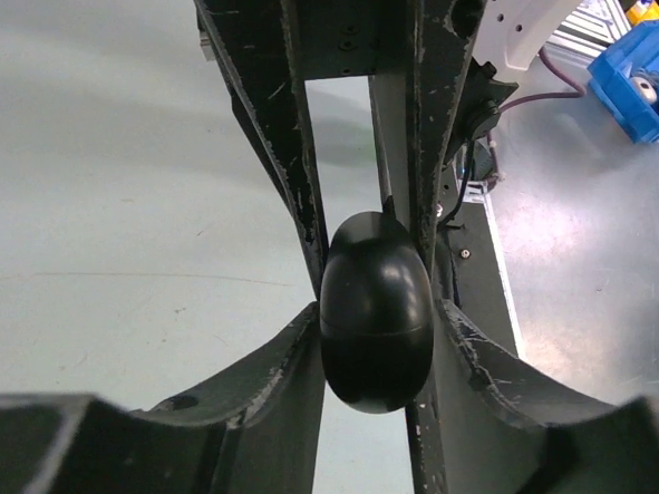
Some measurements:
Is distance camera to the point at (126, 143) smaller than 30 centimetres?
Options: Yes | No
No

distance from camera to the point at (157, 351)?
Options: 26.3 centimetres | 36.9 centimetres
36.9 centimetres

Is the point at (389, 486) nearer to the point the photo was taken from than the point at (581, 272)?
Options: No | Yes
Yes

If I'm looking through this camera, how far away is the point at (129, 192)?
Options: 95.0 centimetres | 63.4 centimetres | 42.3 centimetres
42.3 centimetres

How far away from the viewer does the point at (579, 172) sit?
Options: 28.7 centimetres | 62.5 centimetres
62.5 centimetres

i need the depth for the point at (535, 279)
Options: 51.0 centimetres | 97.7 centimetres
51.0 centimetres

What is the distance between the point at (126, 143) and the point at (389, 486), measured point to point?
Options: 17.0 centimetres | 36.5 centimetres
36.5 centimetres

